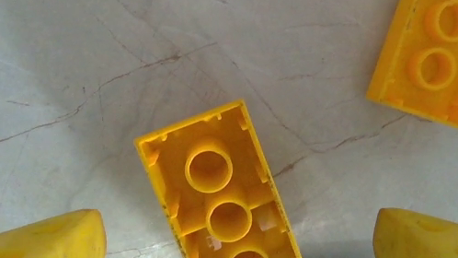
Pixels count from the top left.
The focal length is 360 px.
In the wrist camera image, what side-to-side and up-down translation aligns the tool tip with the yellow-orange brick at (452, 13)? right: 6.8 centimeters; up: 4.5 centimeters
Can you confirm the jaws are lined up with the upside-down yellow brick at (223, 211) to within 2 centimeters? yes
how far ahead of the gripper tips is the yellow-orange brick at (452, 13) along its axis ~4.5 centimeters
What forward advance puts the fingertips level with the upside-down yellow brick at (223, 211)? ~1.5 centimeters
